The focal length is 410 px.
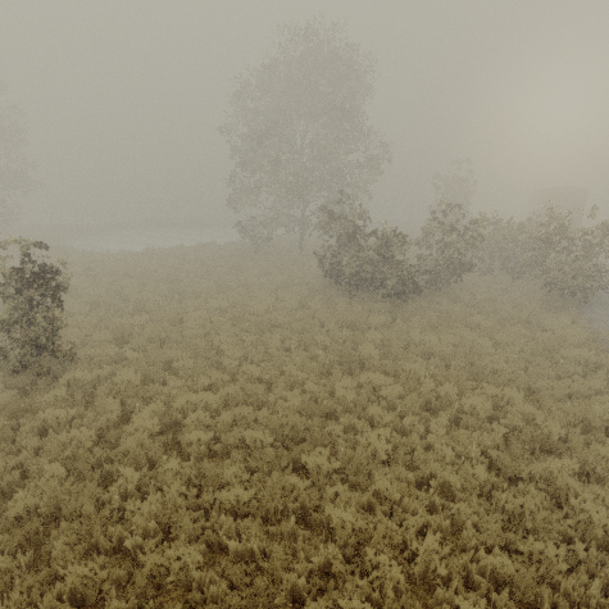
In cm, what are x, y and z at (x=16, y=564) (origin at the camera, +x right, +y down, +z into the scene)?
(-378, 341, 506)

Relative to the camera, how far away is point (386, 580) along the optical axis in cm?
480

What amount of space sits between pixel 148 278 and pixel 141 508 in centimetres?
1837

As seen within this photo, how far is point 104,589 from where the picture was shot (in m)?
4.67

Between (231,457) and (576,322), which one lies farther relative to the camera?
(576,322)

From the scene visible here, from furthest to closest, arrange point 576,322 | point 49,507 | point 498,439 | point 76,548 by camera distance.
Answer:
1. point 576,322
2. point 498,439
3. point 49,507
4. point 76,548

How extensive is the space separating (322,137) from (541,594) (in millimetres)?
27202

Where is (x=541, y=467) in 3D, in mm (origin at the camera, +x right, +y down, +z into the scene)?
(4066, 2809, 6850)

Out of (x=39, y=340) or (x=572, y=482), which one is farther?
(x=39, y=340)

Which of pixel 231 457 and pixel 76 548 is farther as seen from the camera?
pixel 231 457

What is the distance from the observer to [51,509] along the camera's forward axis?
597 centimetres

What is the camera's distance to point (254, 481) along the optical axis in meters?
6.72

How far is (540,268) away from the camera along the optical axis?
59.4 feet

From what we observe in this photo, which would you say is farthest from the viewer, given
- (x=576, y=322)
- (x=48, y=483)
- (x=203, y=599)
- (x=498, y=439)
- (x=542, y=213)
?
(x=542, y=213)

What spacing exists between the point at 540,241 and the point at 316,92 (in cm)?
1684

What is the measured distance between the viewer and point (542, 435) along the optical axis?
25.8ft

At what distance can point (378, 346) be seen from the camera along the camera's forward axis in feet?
42.7

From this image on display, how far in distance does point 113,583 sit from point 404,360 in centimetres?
879

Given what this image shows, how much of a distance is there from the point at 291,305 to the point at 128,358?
24.1ft

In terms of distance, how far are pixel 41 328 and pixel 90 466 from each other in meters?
4.67

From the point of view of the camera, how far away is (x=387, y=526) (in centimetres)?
577

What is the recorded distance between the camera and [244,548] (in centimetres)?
539
